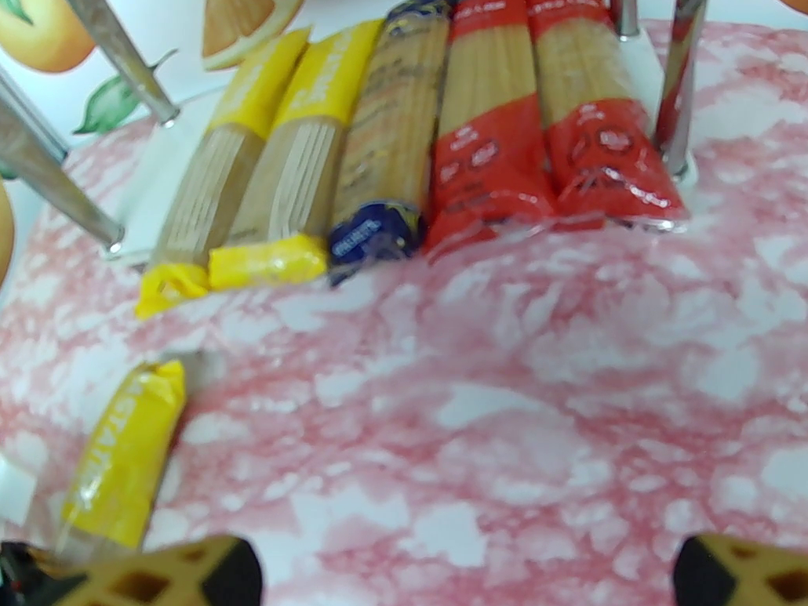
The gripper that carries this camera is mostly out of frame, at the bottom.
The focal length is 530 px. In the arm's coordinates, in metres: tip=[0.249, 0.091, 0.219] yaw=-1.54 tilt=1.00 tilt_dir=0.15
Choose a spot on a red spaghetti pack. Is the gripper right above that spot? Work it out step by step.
Red spaghetti pack: pixel (489, 176)
Going straight down, the gripper lands at: (542, 582)
Error right in the image ~ -0.007 m
Error up in the image ~ 0.196 m
Image right, in the arm's axes = (cos(yaw), sin(yaw)) = (cos(-1.54), sin(-1.54)) = (0.031, -1.000)
Image up, in the arm's axes = (-sin(yaw), cos(yaw)) = (1.000, 0.031)
Move = error right * image right + error up * image up = -0.007 * (0.031, -1.000) + 0.196 * (1.000, 0.031) = (0.196, 0.013) m
Goal = tip + move = (0.249, 0.091) + (0.196, 0.013) = (0.445, 0.104) m
Length of the move = sqrt(0.196**2 + 0.013**2) = 0.196 m
Lined up (within 0.02 m)? 0.196 >= 0.02, so no
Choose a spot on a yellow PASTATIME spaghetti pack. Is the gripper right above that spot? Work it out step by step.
Yellow PASTATIME spaghetti pack: pixel (274, 243)
Going straight down, the gripper lands at: (542, 582)
Error right in the image ~ -0.139 m
Error up in the image ~ 0.185 m
Image right, in the arm's axes = (cos(yaw), sin(yaw)) = (cos(-1.54), sin(-1.54)) = (0.031, -1.000)
Image up, in the arm's axes = (-sin(yaw), cos(yaw)) = (1.000, 0.031)
Move = error right * image right + error up * image up = -0.139 * (0.031, -1.000) + 0.185 * (1.000, 0.031) = (0.181, 0.145) m
Goal = tip + move = (0.249, 0.091) + (0.181, 0.145) = (0.430, 0.236) m
Length of the move = sqrt(0.181**2 + 0.145**2) = 0.232 m
Lined up (within 0.02 m)? 0.232 >= 0.02, so no
